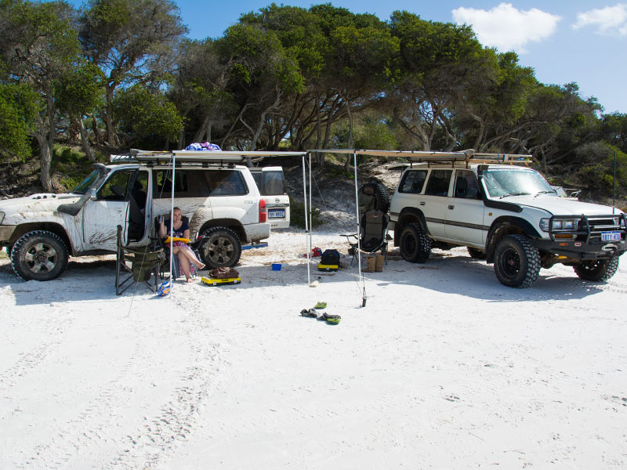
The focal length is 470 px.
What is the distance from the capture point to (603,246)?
731cm

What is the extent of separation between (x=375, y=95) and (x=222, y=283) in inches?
595

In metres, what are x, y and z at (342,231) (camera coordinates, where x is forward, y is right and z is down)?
(15.59, 0.96, -0.12)

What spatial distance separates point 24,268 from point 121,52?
1396cm

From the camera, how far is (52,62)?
47.6 feet

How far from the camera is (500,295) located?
285 inches

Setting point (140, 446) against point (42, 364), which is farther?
point (42, 364)

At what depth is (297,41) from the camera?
1869 cm

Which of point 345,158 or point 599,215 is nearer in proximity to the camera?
point 599,215

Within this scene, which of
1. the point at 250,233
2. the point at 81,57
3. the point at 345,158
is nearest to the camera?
the point at 250,233

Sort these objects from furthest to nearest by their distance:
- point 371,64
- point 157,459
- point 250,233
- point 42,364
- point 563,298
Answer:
point 371,64, point 250,233, point 563,298, point 42,364, point 157,459

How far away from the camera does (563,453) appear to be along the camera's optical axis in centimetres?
314

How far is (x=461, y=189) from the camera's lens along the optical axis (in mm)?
9003

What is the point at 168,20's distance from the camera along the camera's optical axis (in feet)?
63.0

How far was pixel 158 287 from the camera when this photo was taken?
7196mm

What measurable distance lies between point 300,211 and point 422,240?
7.10m

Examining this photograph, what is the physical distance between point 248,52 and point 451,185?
11832 millimetres

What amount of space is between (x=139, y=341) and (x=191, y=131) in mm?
17766

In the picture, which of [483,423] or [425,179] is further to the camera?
[425,179]

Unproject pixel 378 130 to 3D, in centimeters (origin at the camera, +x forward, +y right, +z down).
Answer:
(3098, 426, -684)

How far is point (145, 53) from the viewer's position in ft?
61.0

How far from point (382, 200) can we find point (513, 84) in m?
13.9

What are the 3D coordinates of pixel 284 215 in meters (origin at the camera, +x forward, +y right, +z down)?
(9.30, -0.57, -0.40)
